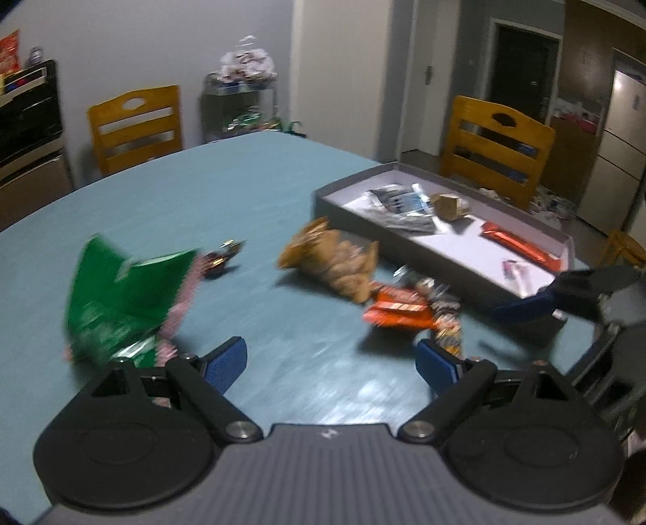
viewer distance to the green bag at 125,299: 163 mm
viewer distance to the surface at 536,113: 2772 mm
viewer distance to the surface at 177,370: 84 mm
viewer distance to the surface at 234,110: 1400 mm
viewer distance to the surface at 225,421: 62 mm
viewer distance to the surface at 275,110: 1540 mm
